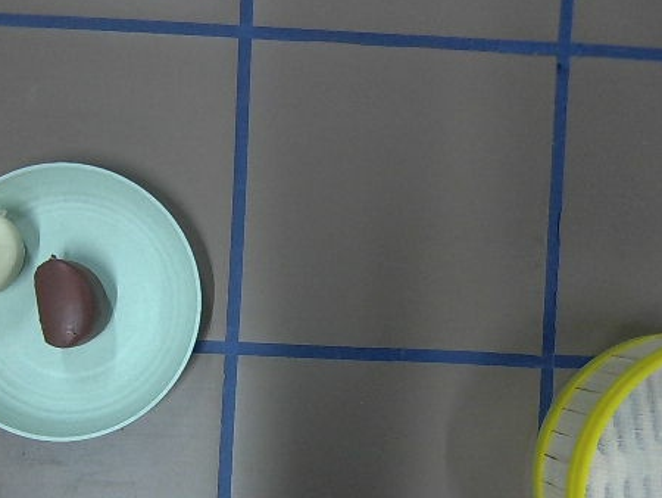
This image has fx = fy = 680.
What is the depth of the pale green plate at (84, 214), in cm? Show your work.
Real span ≈ 20.1 cm
Edges: (61, 164), (61, 439)
Span in the image = 439 - 164 = 275 px
Depth = focal length · real span / span in the image = 680 · 20.1 / 275 = 49.7 cm
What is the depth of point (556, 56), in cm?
52.7
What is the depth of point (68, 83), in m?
0.521
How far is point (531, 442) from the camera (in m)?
0.521
